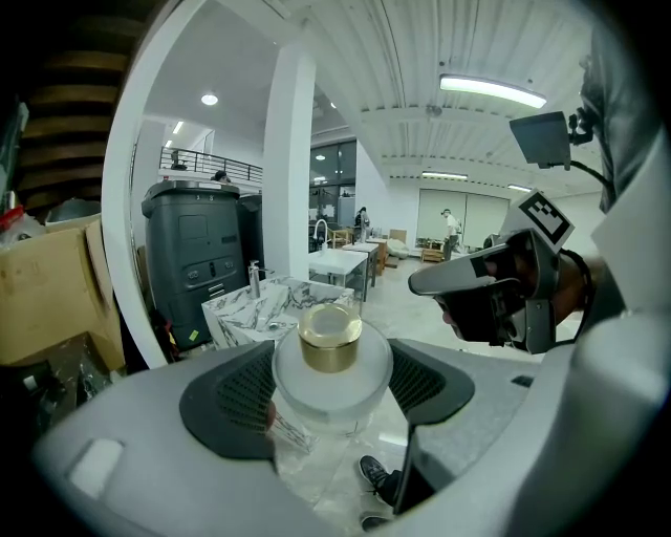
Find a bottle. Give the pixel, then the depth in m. (333,383), 0.06 metres
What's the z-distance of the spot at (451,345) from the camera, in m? 1.40
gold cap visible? yes
